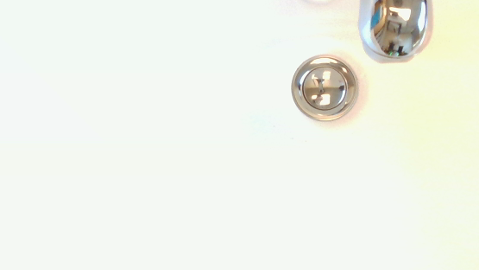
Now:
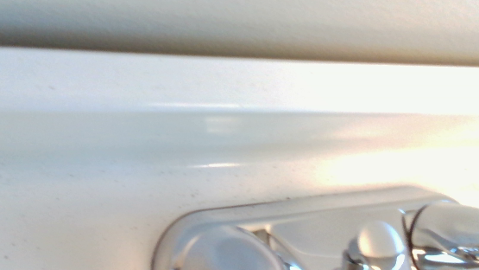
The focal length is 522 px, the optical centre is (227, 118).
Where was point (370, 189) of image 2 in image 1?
out of view
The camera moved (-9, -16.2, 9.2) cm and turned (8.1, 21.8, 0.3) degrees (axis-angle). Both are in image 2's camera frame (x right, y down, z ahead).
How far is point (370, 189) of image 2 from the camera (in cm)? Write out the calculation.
In image 1: out of view, so can't triangulate
Depth by eye ≈ 24.5 cm
